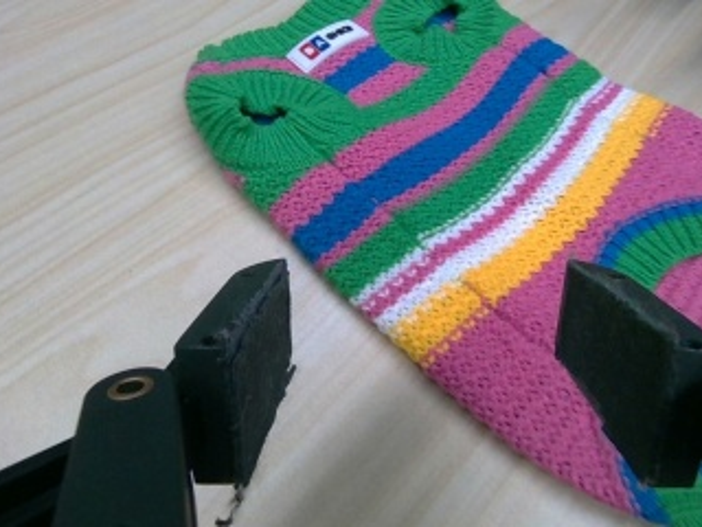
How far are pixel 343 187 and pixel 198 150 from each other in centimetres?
6.5

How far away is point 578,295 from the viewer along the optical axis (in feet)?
0.298

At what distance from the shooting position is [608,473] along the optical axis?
0.126 metres

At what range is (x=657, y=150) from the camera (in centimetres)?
18.3

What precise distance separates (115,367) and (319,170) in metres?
0.093

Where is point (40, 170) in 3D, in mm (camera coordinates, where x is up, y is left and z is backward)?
(36, 119, -189)

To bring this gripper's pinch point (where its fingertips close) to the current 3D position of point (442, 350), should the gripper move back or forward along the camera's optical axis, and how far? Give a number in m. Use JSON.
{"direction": "forward", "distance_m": 0.033}

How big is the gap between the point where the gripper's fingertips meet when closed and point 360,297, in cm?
4.6

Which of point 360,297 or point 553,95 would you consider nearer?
point 360,297

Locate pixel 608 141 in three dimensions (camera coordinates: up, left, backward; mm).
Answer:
(50, -105, -186)

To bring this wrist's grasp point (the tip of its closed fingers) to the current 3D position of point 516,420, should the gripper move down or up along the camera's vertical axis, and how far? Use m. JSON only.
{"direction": "down", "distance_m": 0.039}

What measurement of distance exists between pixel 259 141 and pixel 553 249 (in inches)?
4.46

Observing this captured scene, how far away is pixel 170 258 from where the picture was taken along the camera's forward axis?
0.171 metres

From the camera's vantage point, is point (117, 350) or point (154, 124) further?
point (154, 124)

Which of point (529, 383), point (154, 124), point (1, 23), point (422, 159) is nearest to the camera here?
point (529, 383)

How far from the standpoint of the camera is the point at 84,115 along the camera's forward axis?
204mm

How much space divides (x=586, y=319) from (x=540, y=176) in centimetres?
10.2

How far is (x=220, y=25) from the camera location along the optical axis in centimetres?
23.5

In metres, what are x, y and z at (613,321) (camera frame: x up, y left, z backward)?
(-0.010, -0.046, -0.079)

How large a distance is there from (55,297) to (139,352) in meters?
0.036

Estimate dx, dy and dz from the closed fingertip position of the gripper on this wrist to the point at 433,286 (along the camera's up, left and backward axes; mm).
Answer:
(-1, -9, -43)

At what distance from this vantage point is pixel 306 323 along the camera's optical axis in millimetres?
158

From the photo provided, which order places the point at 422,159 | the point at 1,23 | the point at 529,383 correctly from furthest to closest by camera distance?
1. the point at 1,23
2. the point at 422,159
3. the point at 529,383

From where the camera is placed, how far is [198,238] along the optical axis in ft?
0.573

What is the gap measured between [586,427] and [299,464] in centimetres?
8.4

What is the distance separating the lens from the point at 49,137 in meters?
0.198

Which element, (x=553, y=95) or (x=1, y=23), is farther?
(x=1, y=23)
